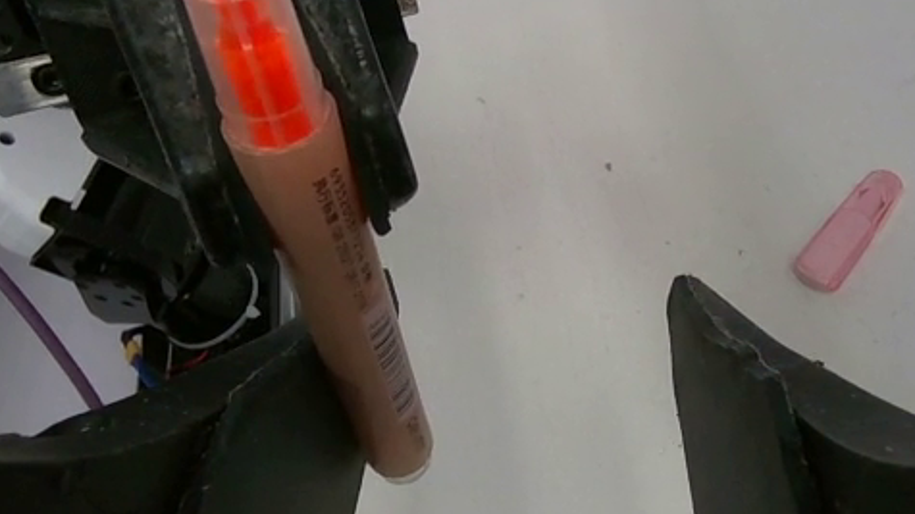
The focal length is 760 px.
Out of the pink marker at (835, 251) and the orange marker at (282, 131), which is closer to the end effector?
[A] the pink marker
[B] the orange marker
B
